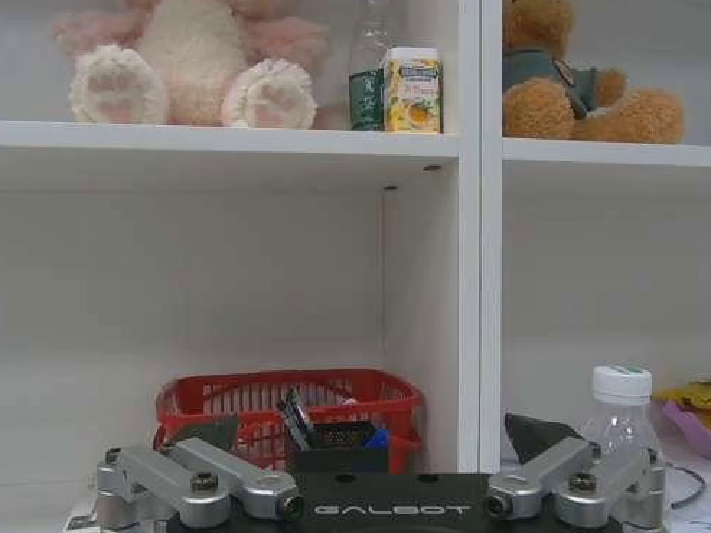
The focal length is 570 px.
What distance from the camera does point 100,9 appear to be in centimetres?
62.6

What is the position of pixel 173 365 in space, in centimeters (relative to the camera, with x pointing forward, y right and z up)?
(64.6, -21.1, -11.5)

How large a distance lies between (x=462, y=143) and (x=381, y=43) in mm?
174

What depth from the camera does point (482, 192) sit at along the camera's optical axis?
0.465 m

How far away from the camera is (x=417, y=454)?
1.864ft

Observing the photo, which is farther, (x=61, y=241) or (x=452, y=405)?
(x=61, y=241)

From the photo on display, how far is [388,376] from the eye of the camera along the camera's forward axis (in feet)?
2.086

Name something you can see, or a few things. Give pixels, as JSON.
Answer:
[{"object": "small clear bottle", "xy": [619, 427]}]

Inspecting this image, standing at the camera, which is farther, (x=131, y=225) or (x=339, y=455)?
(x=131, y=225)

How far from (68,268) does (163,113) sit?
26.7 centimetres

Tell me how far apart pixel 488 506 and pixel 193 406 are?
1.828 ft

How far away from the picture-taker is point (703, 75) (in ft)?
2.602

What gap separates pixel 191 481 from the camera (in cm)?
12.0

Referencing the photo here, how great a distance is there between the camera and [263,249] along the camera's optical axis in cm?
66.7

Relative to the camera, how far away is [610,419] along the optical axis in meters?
0.336

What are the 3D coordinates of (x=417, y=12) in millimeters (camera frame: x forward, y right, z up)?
(560, 60, 247)

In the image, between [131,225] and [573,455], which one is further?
[131,225]

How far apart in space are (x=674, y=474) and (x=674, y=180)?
31.0 centimetres
